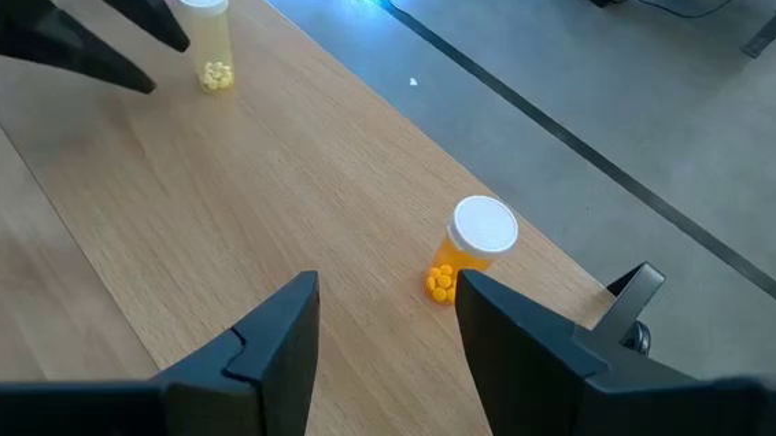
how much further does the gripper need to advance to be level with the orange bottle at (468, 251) Approx. 6.2 centimetres.
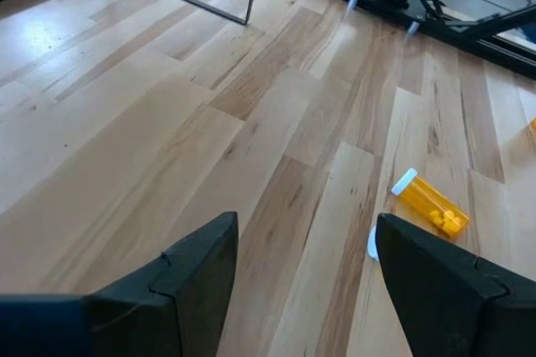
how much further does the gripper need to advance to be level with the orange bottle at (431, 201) Approx. 16.0 centimetres.
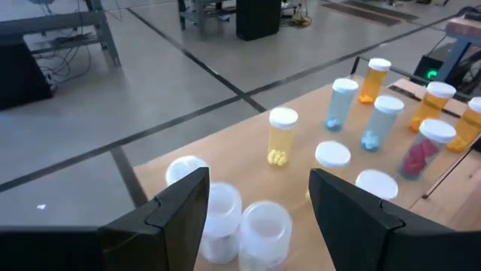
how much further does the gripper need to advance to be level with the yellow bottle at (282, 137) Approx. 12.7 centimetres.
